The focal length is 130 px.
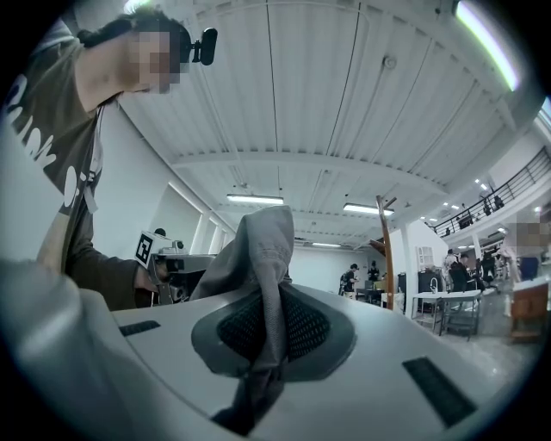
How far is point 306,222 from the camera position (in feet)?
13.38

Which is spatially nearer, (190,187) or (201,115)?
(201,115)

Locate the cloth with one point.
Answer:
[257,245]

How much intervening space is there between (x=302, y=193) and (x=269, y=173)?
34.51 inches

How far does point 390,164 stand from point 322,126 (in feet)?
4.32

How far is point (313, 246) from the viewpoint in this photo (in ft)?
16.03

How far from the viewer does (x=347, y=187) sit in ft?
7.70

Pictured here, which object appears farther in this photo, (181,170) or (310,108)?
(181,170)

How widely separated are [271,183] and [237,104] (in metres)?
1.53

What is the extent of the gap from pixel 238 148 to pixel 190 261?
208.1 centimetres

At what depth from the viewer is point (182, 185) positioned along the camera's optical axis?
2.56 m

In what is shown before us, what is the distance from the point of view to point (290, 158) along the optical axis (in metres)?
1.78

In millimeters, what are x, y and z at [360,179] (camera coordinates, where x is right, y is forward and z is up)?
(1536, 2083, 732)

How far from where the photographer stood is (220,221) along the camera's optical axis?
4518mm

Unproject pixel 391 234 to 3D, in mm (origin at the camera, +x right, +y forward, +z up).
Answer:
(3978, 3619, -526)

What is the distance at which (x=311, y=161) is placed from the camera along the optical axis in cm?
174.3

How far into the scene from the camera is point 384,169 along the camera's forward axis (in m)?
1.66

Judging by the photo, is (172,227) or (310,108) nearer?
(310,108)
